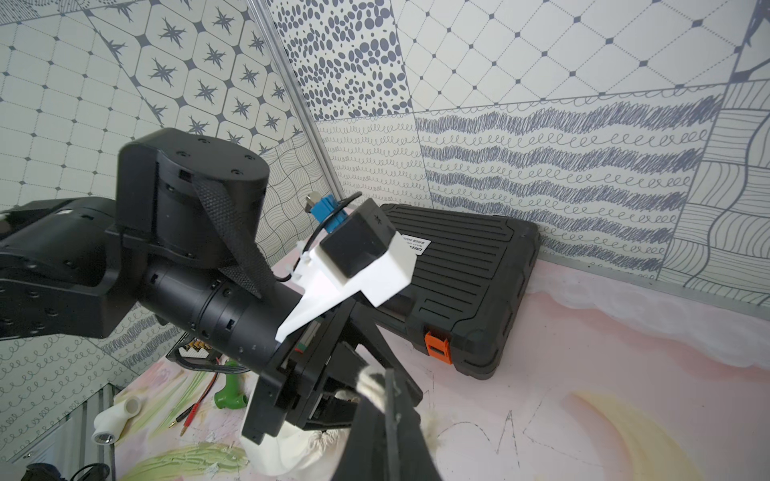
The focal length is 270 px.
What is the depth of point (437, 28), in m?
0.44
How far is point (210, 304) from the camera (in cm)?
17.6
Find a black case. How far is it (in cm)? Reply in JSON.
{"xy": [461, 299], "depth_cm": 40.3}
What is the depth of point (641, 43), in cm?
30.1
